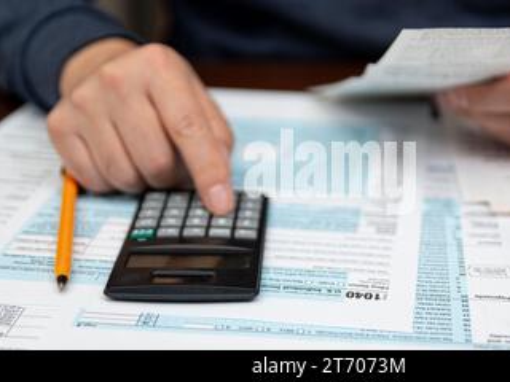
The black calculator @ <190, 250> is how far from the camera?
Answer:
About 0.558 m.
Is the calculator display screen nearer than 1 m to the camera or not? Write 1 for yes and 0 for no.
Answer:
1
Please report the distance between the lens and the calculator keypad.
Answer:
About 0.585 m.
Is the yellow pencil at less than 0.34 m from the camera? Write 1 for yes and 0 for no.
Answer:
0
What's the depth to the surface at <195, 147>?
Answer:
About 0.594 m.
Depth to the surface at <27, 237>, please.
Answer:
About 0.575 m.
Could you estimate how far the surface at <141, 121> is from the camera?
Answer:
About 0.600 m.
